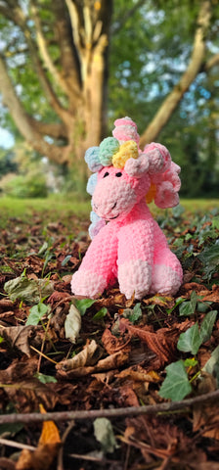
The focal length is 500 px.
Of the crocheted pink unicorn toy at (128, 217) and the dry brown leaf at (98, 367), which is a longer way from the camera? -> the crocheted pink unicorn toy
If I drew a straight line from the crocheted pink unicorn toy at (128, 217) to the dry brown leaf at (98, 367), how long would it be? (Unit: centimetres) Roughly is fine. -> 22 centimetres
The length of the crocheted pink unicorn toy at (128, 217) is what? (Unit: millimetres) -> 237 millimetres
